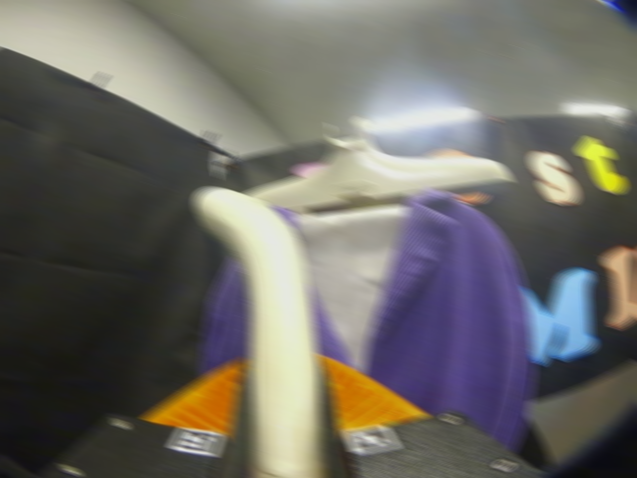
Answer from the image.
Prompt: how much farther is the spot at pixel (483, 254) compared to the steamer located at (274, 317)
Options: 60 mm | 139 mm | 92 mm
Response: 139 mm

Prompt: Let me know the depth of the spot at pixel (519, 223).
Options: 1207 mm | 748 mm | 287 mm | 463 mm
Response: 748 mm

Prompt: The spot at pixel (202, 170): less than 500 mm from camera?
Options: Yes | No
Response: No

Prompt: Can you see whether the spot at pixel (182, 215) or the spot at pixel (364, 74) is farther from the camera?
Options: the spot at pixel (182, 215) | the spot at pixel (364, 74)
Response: the spot at pixel (364, 74)

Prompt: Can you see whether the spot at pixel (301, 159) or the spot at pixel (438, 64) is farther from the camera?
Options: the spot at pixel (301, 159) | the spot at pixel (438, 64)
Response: the spot at pixel (438, 64)

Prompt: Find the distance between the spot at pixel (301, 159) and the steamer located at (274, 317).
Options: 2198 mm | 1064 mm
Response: 1064 mm

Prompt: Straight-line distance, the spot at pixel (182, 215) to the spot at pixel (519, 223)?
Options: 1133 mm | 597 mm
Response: 1133 mm

